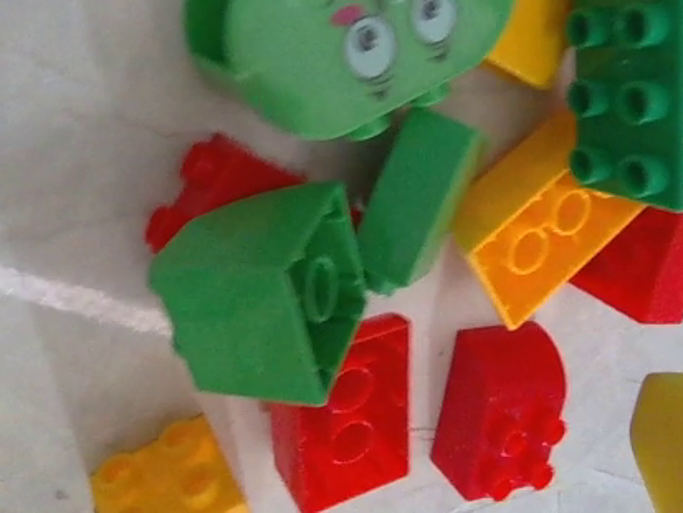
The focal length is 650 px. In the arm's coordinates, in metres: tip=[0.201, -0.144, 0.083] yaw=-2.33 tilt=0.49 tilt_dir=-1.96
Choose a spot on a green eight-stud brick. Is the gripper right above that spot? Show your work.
Green eight-stud brick: pixel (659, 55)
Going straight down, the gripper lands at: (241, 328)
Error right in the picture ≈ 0.091 m
Error up in the picture ≈ 0.044 m
Picture right, in the arm's axes = (cos(yaw), sin(yaw)) = (cos(-2.33), sin(-2.33)) = (-0.688, -0.725)
Picture up, in the arm's axes = (-sin(yaw), cos(yaw)) = (0.725, -0.688)
Move = error right × picture right + error up × picture up = 0.091 × (-0.688, -0.725) + 0.044 × (0.725, -0.688) = (-0.031, -0.096) m
Target = tip + move = (0.201, -0.144) + (-0.031, -0.096) = (0.170, -0.240) m
Distance to move = √((-0.031)² + (-0.096)²) = 0.101 m
Lined up (within 0.02 m)? 0.101 ≥ 0.02, so no
